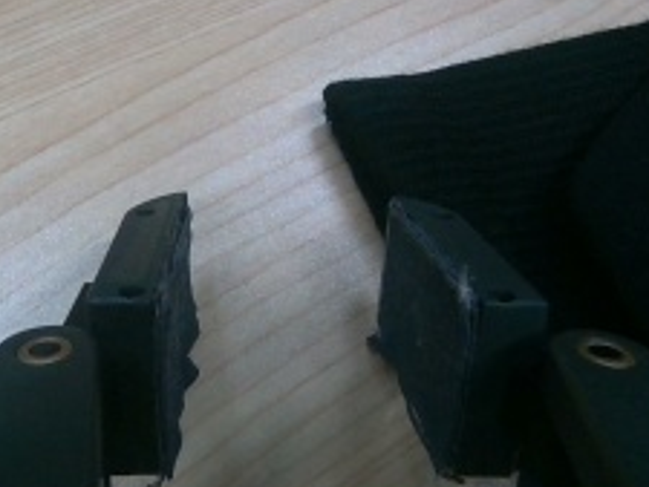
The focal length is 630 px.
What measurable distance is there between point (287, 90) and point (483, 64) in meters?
0.043

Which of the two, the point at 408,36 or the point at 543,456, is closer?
the point at 543,456

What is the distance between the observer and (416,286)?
0.083 m

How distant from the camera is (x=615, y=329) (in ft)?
0.345

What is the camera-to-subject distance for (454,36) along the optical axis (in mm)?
144

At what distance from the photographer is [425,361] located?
8.0cm

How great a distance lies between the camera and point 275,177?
0.122 meters

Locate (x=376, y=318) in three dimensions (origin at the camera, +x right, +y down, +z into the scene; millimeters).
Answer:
(8, 13, 109)

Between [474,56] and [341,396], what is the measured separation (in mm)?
81

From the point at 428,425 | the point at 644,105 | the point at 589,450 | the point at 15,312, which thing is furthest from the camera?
the point at 644,105

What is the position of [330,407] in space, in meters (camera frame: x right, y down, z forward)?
(0.001, 0.027, 0.105)

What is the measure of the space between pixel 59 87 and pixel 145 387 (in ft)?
0.264

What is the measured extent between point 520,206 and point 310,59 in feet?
0.179

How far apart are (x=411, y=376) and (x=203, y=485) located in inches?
1.53

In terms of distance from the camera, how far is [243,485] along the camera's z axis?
9.8 centimetres

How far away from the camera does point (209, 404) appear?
10.2cm

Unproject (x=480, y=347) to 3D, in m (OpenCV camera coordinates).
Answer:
(0.016, 0.011, 0.069)

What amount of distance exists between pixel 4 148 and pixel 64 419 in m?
0.078

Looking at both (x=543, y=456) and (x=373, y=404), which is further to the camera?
(x=373, y=404)

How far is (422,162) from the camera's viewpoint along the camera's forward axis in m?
0.112

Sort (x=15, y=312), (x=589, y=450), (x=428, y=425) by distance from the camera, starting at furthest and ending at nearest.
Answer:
(x=15, y=312) > (x=428, y=425) > (x=589, y=450)

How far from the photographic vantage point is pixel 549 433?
6.7cm

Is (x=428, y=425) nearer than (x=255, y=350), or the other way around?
(x=428, y=425)
